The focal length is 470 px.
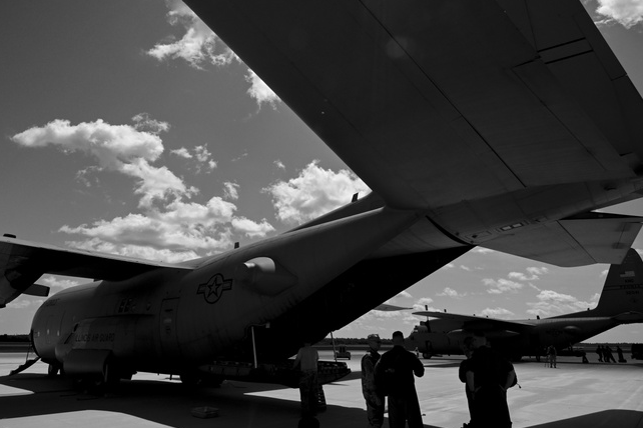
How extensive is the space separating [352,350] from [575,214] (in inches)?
2150

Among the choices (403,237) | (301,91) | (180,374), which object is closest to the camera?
(301,91)

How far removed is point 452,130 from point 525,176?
1001 mm

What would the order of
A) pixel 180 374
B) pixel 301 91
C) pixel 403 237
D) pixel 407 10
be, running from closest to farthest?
1. pixel 407 10
2. pixel 301 91
3. pixel 403 237
4. pixel 180 374

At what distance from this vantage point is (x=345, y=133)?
508 cm

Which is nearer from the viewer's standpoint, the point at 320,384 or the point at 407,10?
the point at 407,10

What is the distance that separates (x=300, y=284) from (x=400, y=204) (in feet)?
8.63

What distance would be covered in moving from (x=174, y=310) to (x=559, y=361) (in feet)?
99.0

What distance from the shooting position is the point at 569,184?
6063 millimetres

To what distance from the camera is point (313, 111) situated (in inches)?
190

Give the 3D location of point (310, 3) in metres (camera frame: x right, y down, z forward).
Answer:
(-0.09, -1.74, 3.82)

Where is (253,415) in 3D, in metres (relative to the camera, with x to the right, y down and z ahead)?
(-1.22, 3.61, 8.50)

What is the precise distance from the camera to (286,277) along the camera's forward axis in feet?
27.6

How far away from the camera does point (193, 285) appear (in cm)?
1020

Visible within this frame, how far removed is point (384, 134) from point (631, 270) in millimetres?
28053

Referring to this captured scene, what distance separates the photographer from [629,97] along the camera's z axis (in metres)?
5.05

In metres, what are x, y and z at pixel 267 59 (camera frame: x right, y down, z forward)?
(-0.50, -1.45, 4.32)

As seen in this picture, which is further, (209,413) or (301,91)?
(209,413)

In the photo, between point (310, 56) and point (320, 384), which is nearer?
point (310, 56)

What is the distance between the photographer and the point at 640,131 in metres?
5.19

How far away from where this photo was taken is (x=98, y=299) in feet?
42.7

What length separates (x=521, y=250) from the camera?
8.59m

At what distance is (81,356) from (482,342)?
9870 mm
